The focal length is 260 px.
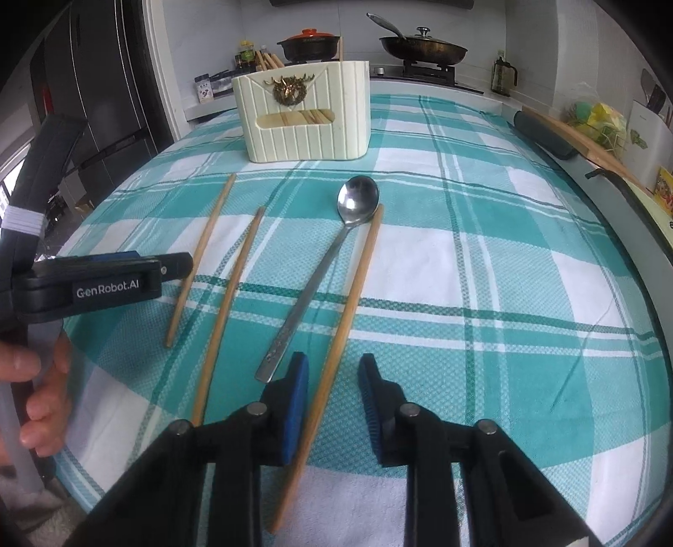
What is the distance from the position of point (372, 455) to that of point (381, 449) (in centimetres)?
4.1

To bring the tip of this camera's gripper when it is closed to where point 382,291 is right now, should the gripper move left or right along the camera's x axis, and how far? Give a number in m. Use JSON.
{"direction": "right", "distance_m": 0.030}

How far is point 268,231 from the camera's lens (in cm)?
20.3

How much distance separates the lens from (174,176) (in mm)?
322

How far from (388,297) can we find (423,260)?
4.2cm

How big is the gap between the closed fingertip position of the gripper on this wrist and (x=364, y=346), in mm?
18

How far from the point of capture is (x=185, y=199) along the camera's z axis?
26.2cm

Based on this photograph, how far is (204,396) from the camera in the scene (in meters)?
0.12

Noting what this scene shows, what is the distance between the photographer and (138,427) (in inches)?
4.06

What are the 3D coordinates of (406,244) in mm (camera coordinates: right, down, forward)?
(54, -34, 180)

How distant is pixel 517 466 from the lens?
44mm

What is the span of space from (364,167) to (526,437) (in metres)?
0.28

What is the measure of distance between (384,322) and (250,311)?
3.15 inches

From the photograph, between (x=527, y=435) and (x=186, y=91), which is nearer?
(x=527, y=435)

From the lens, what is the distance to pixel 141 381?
122mm

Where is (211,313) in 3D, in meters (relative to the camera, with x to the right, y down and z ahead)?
(-0.077, 0.015, 0.153)

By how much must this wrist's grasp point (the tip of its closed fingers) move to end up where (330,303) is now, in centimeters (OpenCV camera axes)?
(-0.2, -2.9, 2.3)

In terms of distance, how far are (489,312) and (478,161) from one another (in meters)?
0.25

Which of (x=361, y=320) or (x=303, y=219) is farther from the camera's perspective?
(x=303, y=219)

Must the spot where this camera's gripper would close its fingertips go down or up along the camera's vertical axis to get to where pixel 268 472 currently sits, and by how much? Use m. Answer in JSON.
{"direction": "down", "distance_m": 0.046}

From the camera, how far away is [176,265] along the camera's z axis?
146 millimetres

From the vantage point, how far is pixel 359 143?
26.9 cm

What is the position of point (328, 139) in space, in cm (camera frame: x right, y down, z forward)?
(-0.4, -17.4, 25.9)

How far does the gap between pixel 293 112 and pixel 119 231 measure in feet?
0.86

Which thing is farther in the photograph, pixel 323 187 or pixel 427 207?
pixel 323 187

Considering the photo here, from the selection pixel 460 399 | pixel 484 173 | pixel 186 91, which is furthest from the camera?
pixel 186 91

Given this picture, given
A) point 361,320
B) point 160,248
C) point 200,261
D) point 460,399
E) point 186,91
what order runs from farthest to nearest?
1. point 186,91
2. point 160,248
3. point 200,261
4. point 361,320
5. point 460,399
